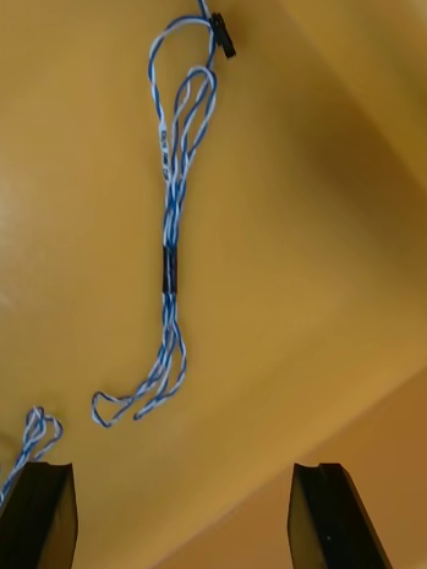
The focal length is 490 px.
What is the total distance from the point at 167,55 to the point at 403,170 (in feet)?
0.321

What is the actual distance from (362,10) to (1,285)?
16.4cm

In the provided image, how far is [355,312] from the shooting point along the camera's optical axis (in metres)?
0.207

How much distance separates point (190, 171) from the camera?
17.5 cm

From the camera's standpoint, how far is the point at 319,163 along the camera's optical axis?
0.180m

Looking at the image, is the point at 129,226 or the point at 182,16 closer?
the point at 182,16

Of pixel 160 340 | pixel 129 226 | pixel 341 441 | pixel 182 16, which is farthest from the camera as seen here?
pixel 341 441

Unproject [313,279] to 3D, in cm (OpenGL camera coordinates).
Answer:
(4.0, 0.2, -19.8)

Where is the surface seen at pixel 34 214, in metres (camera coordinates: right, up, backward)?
(-0.066, 0.026, -0.174)

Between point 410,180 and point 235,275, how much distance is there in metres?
0.076

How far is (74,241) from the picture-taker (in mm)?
180

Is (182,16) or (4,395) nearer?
(182,16)

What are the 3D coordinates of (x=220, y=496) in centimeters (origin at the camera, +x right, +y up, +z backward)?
(0.3, -10.0, -23.8)

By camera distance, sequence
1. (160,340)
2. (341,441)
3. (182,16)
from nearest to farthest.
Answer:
(182,16), (160,340), (341,441)

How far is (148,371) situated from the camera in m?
0.206

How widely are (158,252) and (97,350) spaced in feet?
0.162

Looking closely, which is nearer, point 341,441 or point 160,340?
point 160,340

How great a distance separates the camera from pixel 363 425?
0.739 feet

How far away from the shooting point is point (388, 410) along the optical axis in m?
0.221

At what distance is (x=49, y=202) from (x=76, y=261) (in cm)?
2.5

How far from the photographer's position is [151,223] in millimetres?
181

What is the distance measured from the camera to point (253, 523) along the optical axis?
230mm

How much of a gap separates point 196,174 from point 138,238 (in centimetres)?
3.3
